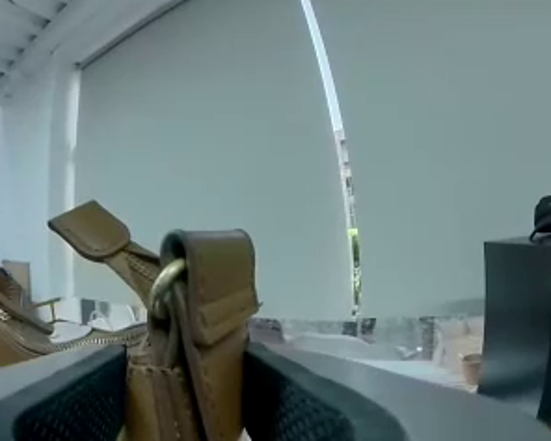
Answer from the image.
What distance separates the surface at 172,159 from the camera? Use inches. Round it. About 54 in.
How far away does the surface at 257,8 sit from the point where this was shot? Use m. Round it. Its depth is about 1.21 m.
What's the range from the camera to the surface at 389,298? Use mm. Close to 1038 mm.
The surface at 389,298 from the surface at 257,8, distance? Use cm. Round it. It's about 142 cm.
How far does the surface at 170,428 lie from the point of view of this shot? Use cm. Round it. Approximately 8 cm.
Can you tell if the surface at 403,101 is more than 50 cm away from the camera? Yes
